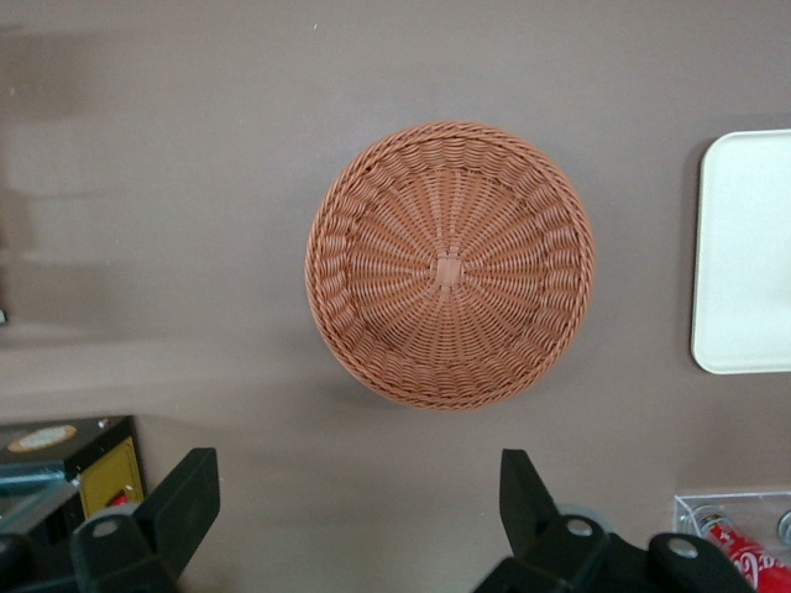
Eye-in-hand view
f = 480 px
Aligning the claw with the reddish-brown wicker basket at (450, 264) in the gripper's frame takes 7.1 cm to the right and 3.3 cm up.
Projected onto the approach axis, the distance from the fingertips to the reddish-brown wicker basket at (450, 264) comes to 37.5 cm.
